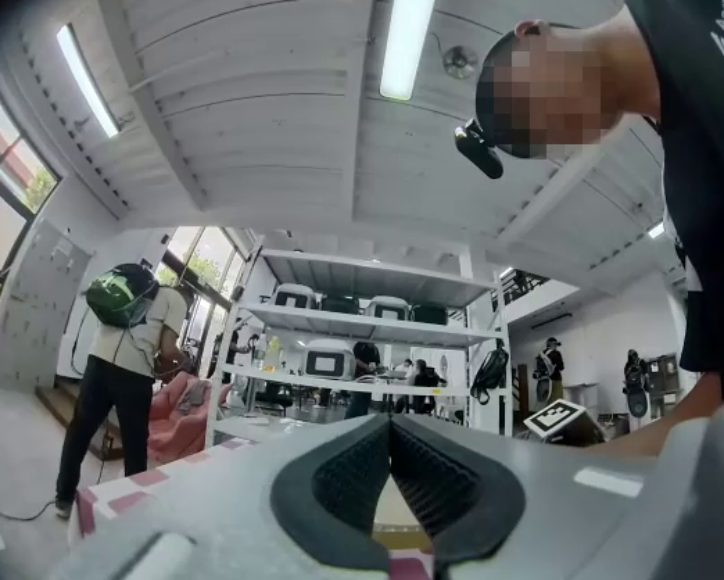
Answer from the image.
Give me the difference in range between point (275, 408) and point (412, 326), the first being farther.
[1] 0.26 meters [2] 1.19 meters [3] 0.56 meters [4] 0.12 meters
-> [3]
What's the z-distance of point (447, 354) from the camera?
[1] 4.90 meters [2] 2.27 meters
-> [1]
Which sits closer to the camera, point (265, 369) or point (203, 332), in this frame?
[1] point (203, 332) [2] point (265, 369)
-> [2]
